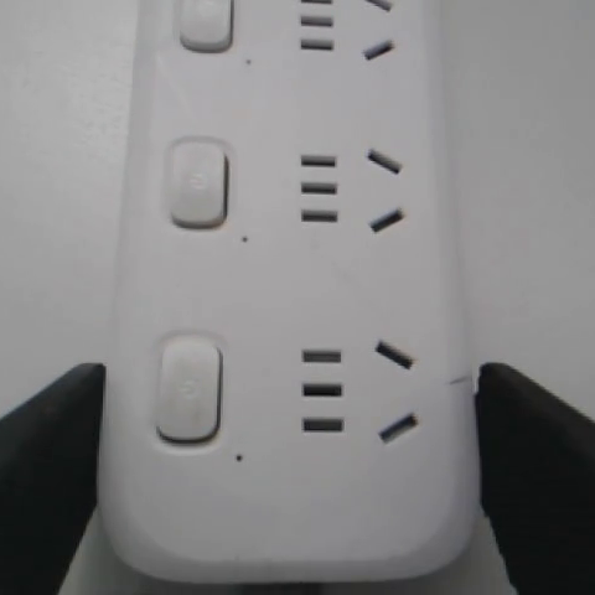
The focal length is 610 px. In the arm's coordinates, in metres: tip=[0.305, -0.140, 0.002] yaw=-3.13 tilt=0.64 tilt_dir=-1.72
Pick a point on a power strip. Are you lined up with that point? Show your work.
Power strip: pixel (291, 311)
Spot straight below the gripper: (297, 432)
Gap right in the picture ~ -0.002 m
Gap up in the picture ~ 0.023 m
Picture right, in the arm's axes = (cos(yaw), sin(yaw)) = (cos(-3.13), sin(-3.13)) = (-1.000, -0.012)
Picture up, in the arm's axes = (-sin(yaw), cos(yaw)) = (0.012, -1.000)
Move = gap right * picture right + gap up * picture up = -0.002 * (-1.000, -0.012) + 0.023 * (0.012, -1.000) = (0.002, -0.023) m
Goal = tip + move = (0.305, -0.140) + (0.002, -0.023) = (0.307, -0.163) m
Length of the move = sqrt(0.002**2 + (-0.023)**2) = 0.023 m
Lined up (within 0.02 m)? 0.023 >= 0.02, so no
